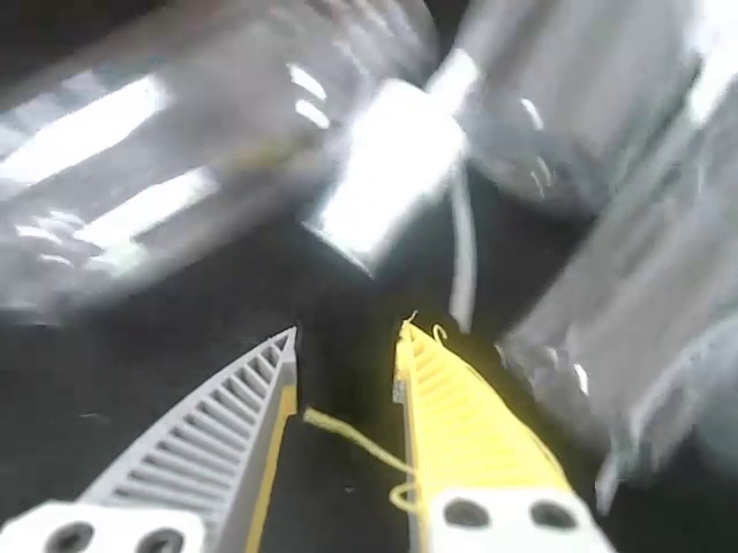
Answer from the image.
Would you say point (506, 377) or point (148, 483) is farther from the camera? point (506, 377)
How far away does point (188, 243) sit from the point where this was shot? approximately 15.4cm
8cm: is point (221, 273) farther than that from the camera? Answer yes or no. yes
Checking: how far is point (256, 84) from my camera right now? approximately 15.9cm
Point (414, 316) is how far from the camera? approximately 15.4cm
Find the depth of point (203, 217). approximately 15.4cm
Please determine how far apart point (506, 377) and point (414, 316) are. approximately 3.2cm
